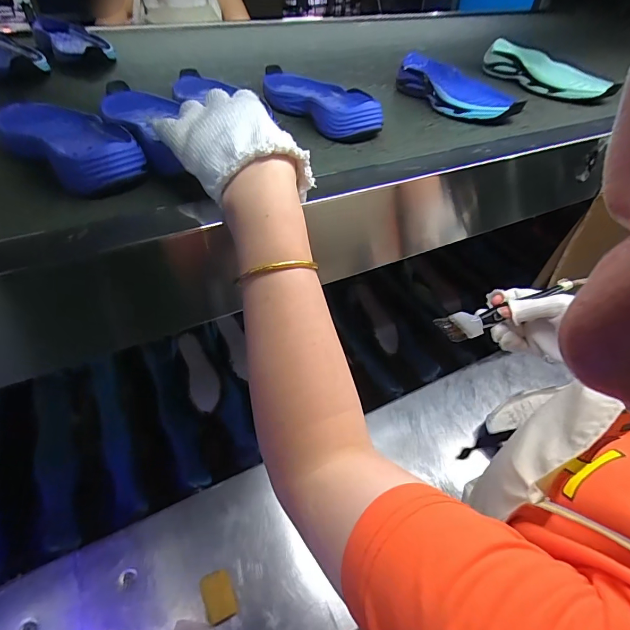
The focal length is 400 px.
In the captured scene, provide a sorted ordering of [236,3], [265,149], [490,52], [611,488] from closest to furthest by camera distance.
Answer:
[611,488]
[265,149]
[490,52]
[236,3]

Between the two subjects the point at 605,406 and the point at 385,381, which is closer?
the point at 605,406

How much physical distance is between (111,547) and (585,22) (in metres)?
1.889

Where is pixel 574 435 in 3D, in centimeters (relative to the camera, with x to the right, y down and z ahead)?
(14.8, 6.8, 22.7)

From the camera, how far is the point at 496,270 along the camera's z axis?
1.058 m

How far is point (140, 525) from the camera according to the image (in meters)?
0.531

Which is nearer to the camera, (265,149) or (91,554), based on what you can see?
(265,149)

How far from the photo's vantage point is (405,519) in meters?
0.183

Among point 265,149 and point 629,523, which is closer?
point 629,523

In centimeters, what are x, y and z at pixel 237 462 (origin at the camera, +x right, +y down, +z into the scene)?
(-13.1, 24.8, 67.1)

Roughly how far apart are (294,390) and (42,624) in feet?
1.586

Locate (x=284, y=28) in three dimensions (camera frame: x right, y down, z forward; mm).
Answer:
(-75, -714, 993)

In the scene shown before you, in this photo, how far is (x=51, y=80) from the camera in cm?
54.9

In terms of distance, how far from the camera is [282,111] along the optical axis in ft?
1.630

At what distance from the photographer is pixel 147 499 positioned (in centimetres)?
59.8

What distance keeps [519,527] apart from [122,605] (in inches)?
19.32

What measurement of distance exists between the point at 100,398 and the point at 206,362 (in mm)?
180

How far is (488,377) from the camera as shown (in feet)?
2.438

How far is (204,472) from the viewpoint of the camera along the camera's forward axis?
65.0 cm

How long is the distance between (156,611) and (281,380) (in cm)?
42.0

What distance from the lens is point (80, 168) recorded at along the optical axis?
0.321 meters

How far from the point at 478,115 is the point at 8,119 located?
0.511 m

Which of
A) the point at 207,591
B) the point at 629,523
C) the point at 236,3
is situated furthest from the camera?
the point at 236,3
